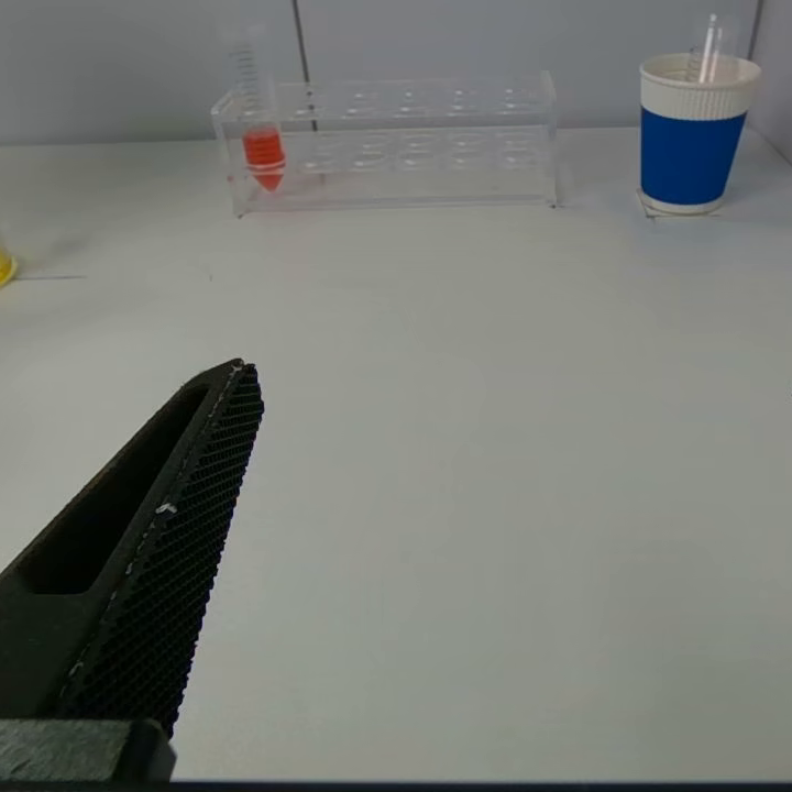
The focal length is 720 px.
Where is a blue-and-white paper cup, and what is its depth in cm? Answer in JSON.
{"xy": [691, 111], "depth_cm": 45.0}
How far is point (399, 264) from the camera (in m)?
0.456
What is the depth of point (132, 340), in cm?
39.5
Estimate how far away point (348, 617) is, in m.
0.251
